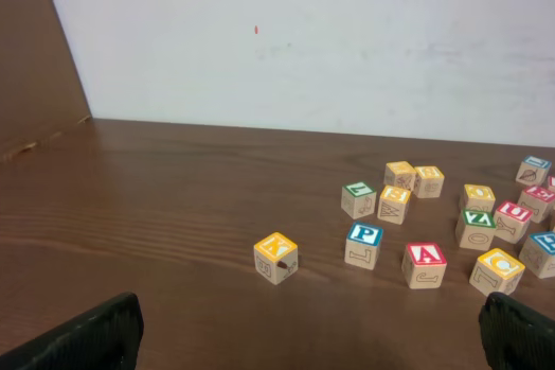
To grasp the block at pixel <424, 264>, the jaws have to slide right.
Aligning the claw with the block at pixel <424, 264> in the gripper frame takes 0.101 metres to the right and 0.117 metres down.
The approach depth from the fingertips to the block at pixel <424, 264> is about 0.171 metres.
